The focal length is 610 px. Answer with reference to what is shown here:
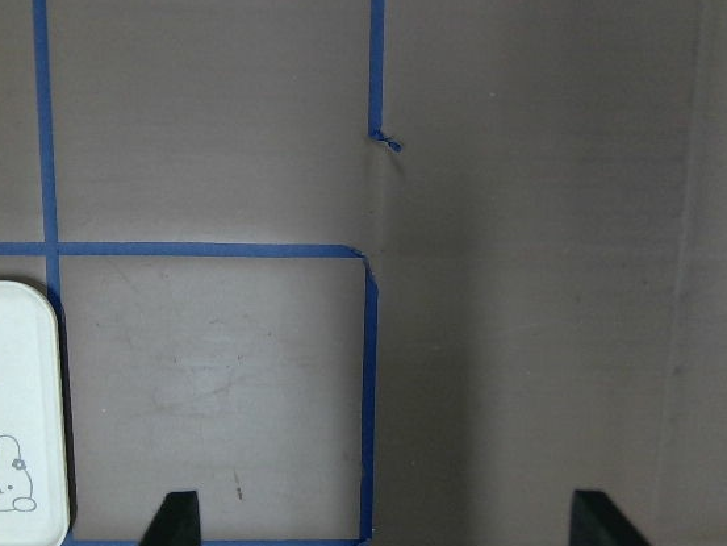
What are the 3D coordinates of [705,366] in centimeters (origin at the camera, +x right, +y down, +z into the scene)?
(27.4, 7.5, 49.3)

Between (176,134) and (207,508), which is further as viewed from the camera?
(207,508)

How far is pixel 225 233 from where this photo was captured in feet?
1.484

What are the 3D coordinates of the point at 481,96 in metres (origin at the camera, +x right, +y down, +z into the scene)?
(0.087, -0.129, 0.450)

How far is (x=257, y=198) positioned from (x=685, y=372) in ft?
1.199

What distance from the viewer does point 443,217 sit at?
1.512 feet

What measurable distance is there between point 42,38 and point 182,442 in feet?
1.032

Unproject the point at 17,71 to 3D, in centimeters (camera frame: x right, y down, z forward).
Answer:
(-24.6, -14.3, 42.7)

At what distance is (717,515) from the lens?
513mm

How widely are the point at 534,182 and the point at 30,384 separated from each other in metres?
0.413

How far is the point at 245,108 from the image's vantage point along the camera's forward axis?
441 mm

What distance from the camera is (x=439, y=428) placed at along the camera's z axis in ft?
1.588

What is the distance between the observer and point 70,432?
0.466 metres

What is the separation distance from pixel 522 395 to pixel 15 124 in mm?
432

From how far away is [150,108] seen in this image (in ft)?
1.432

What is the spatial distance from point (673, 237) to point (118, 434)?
0.457 metres

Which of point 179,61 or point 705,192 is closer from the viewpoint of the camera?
point 179,61

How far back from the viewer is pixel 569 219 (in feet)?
1.536

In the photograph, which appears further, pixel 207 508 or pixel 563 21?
pixel 207 508

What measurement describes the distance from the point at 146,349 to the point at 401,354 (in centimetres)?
19.6

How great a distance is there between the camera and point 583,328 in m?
0.481
